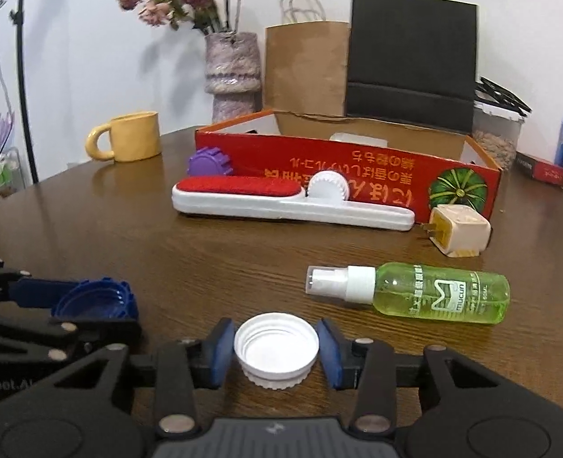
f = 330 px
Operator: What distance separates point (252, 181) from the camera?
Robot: 327 mm.
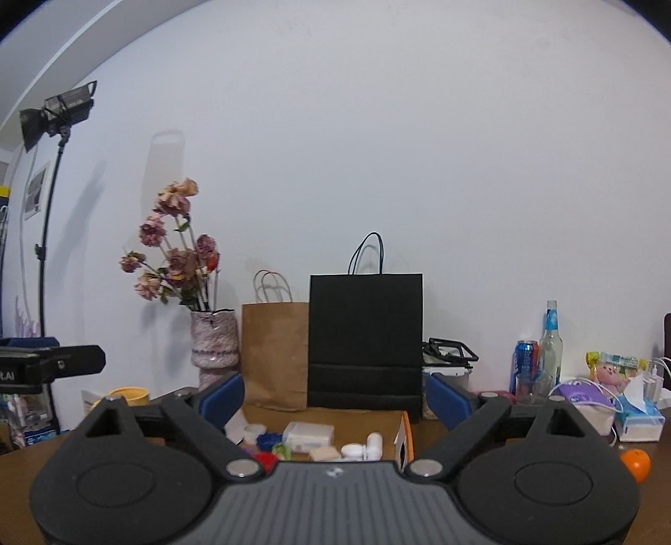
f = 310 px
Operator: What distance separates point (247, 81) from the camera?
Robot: 856 mm.
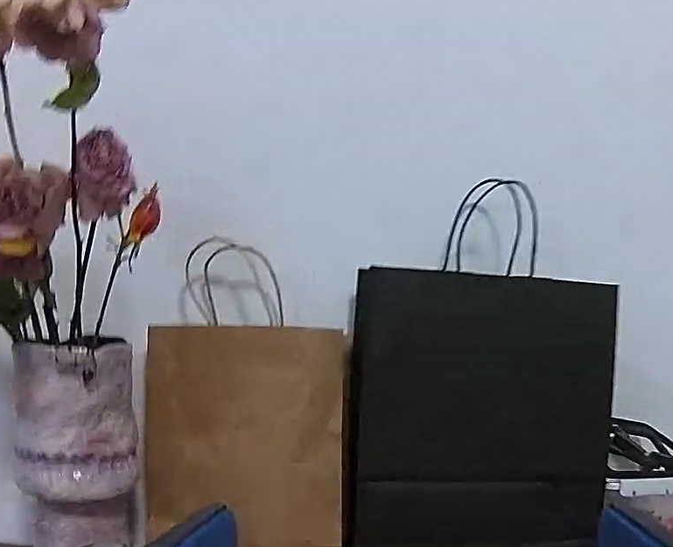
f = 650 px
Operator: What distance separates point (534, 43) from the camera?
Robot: 722 mm.
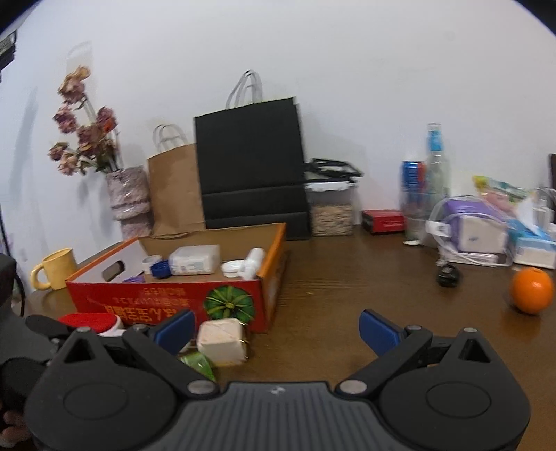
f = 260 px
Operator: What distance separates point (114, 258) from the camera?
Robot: 429 mm.
